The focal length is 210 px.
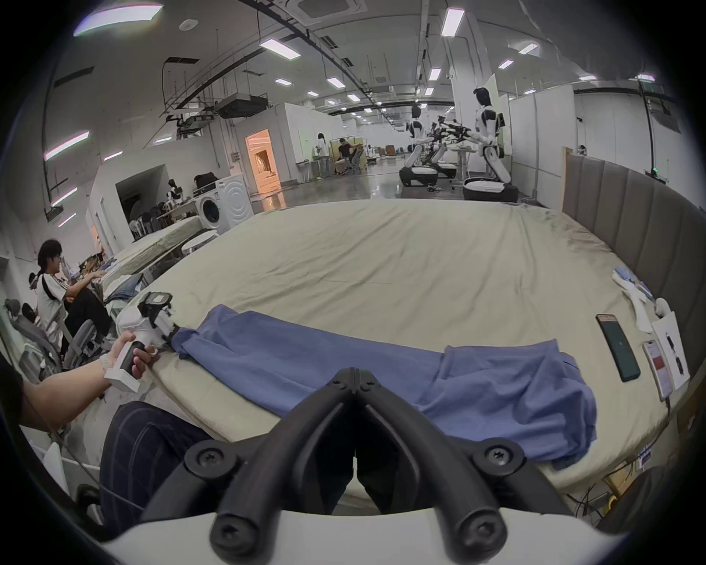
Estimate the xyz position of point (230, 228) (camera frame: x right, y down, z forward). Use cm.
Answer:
(-167.1, -74.5, 248.2)

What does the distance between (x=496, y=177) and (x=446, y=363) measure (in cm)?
282.8

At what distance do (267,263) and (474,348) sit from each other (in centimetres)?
57.3

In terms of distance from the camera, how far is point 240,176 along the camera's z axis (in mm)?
2525

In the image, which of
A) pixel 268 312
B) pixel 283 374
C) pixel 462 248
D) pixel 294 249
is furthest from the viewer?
pixel 294 249

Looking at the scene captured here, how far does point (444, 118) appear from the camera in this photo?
11.915 feet

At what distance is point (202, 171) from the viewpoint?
18.018 ft

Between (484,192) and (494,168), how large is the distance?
1.276ft

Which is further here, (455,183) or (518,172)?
(455,183)

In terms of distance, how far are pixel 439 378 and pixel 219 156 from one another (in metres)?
8.872

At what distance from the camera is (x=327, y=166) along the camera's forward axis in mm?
6914

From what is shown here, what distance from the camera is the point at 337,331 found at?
1.116ft

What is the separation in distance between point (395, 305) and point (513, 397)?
0.817 feet

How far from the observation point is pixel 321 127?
6.624 meters

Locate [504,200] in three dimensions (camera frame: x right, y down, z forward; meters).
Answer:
(1.801, -0.978, 1.944)

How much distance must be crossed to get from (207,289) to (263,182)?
8.234 meters

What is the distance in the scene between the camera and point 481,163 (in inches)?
156.62

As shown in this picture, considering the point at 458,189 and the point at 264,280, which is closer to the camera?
the point at 264,280

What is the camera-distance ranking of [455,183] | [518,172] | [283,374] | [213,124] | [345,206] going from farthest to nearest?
1. [213,124]
2. [455,183]
3. [518,172]
4. [345,206]
5. [283,374]

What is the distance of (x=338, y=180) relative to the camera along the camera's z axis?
588.7cm

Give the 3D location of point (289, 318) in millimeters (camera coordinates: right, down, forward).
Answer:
(-120, 68, 383)

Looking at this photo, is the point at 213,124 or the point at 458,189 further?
the point at 213,124

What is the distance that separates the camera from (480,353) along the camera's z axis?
0.253 metres
